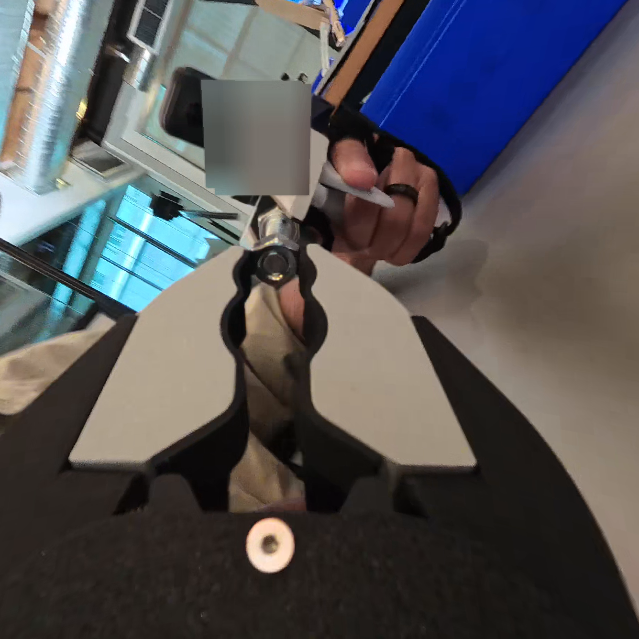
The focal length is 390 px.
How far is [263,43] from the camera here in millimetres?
4216

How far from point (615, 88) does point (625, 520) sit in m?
0.26

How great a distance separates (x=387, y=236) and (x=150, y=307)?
174 millimetres

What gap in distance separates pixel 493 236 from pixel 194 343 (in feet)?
0.87

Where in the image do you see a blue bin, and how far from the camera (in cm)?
(537,18), 28.5 cm

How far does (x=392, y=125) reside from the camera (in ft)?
1.03

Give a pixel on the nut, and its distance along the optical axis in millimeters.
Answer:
[273, 263], 130 millimeters

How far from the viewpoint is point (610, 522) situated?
6.06 inches

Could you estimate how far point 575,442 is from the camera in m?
0.18

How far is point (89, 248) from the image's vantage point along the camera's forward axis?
4576 mm

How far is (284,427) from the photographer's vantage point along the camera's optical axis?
0.52 metres

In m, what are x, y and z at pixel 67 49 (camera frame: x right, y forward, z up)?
(-1.952, 2.544, 2.090)

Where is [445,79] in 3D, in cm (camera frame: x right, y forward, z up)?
(9.7, 29.9, 19.2)

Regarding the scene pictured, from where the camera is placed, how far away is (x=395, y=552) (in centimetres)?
5.4

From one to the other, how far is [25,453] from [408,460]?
63 millimetres

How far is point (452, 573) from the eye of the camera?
5.3 centimetres
